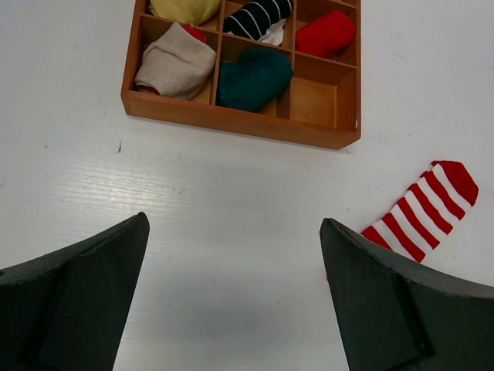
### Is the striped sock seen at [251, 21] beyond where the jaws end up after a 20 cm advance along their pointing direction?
Yes

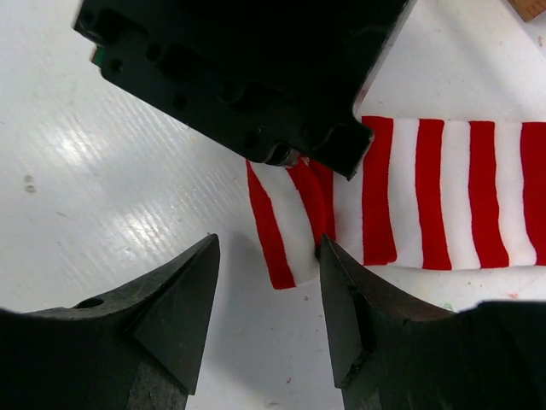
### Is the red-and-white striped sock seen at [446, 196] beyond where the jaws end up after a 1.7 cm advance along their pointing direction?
Yes

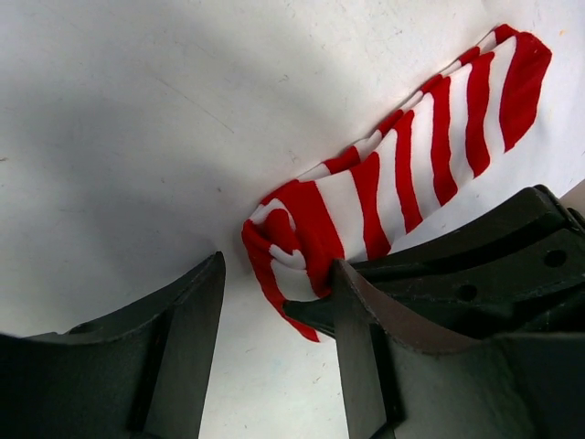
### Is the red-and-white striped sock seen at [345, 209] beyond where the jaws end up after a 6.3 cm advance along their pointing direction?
No

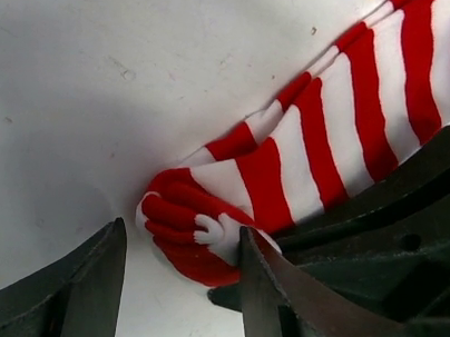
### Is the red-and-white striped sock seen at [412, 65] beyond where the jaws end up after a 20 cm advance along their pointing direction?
No

